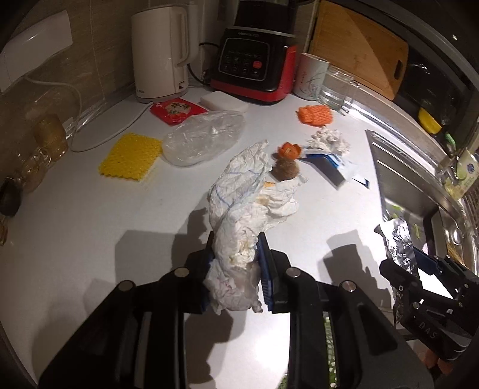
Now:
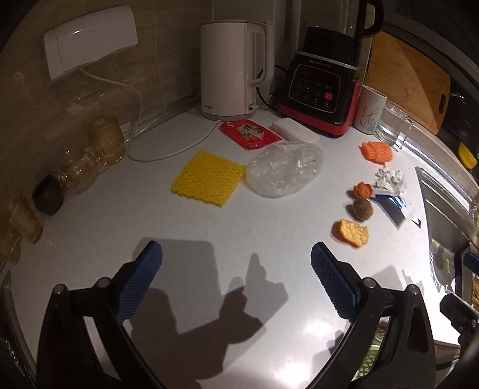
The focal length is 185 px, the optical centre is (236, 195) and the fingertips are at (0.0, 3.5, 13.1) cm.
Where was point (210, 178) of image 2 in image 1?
[131, 157]
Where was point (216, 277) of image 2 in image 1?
[124, 250]
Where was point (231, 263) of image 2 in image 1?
[141, 234]
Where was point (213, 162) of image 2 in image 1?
[135, 141]
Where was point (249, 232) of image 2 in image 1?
[161, 202]
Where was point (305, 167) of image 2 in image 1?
[219, 133]
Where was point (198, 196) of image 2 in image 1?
[120, 174]
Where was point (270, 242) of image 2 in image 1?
[180, 210]
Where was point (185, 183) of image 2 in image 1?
[110, 165]
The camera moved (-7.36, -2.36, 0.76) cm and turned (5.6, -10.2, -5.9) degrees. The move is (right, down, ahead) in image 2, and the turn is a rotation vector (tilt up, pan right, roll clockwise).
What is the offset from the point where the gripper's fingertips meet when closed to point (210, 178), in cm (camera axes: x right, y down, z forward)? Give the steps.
Same point in image 1: (131, 157)
Lens distortion: too large to triangulate
Depth ≈ 27.7 cm
Right of the camera = (x - centre x) * depth / focal length = (210 - 236) * 27.7 / 185 = -3.9 cm
Down from the camera = (y - centre y) * depth / focal length = (178 - 195) * 27.7 / 185 = -2.5 cm
Offset = (right, down, depth) - fingertips = (-3.9, -2.5, 27.7) - (0.0, 3.5, 13.1) = (-3.9, -6.0, 14.6) cm
Between the fingers? no
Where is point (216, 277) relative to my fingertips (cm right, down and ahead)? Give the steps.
Same point in image 1: (124, 250)
Lens distortion: too large to triangulate
Depth ≈ 18.8 cm
Right of the camera ≈ -2.2 cm
Down from the camera ≈ 9.0 cm
Offset = (right, down, depth) - fingertips = (-2.2, 9.0, 18.8) - (0.0, 3.5, 13.1) = (-2.2, 5.5, 5.7) cm
Between the fingers? no
